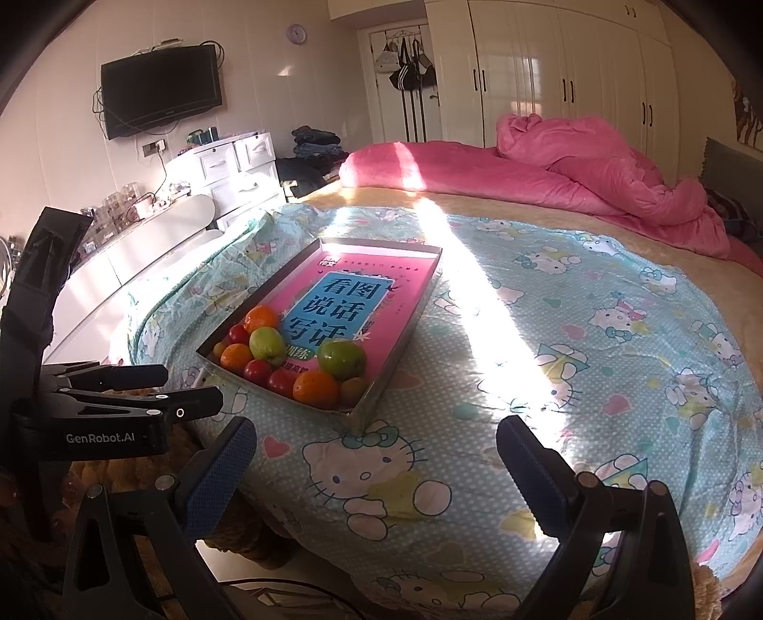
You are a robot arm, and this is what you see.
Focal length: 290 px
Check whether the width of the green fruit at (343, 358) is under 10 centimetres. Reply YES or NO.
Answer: YES
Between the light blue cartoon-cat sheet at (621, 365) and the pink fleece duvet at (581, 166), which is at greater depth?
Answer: pink fleece duvet
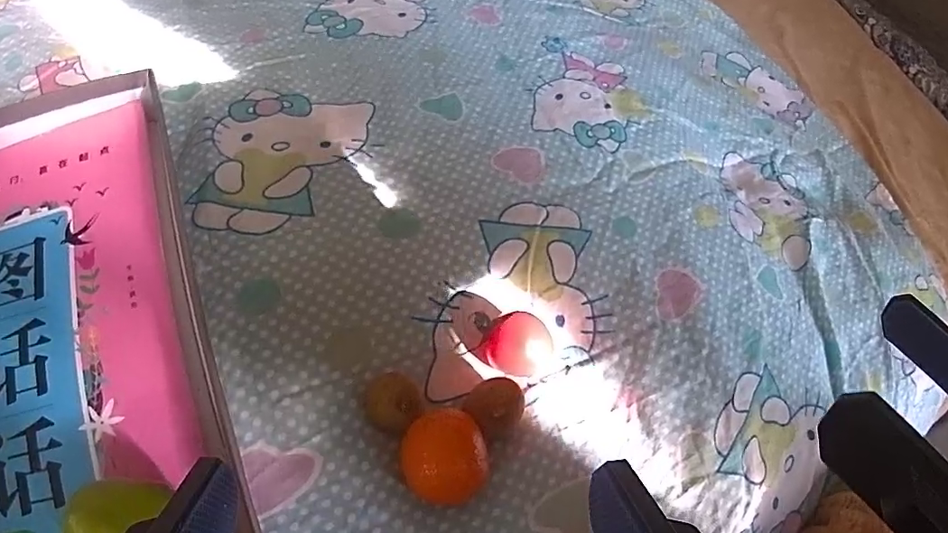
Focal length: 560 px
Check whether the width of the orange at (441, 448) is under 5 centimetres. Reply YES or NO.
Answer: YES
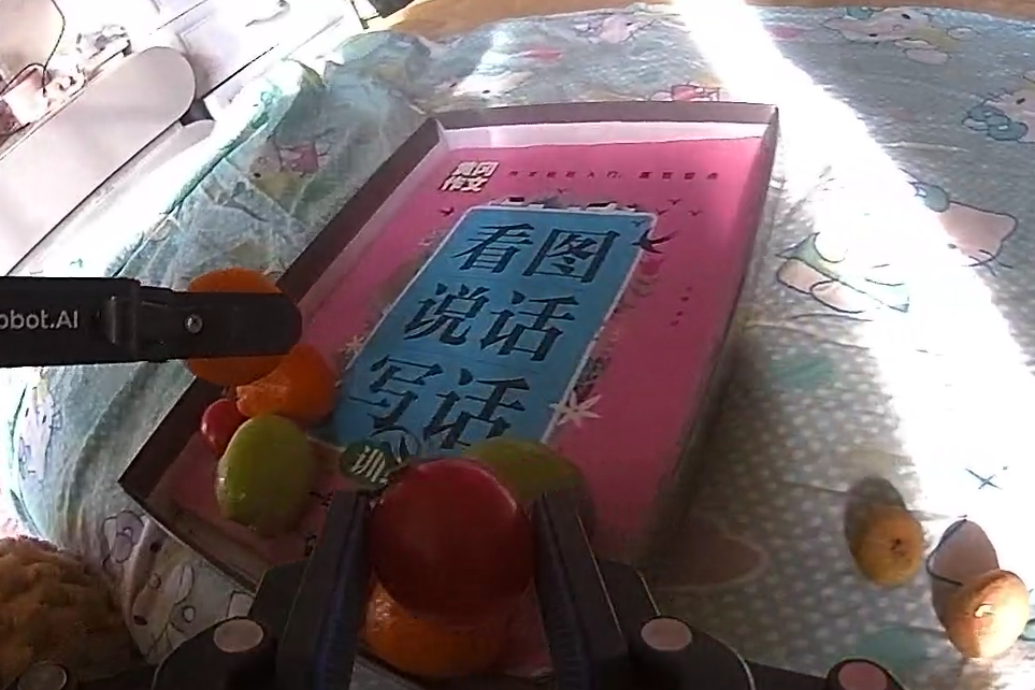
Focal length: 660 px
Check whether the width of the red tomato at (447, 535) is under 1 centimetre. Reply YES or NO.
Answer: NO
